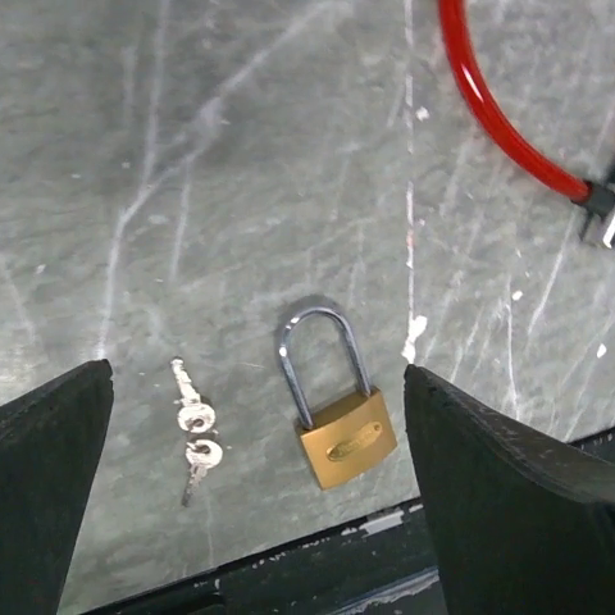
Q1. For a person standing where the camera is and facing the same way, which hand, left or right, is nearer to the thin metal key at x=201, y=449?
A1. left

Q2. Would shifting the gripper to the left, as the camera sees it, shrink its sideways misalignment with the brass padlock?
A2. no

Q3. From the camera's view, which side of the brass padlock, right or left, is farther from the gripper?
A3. right

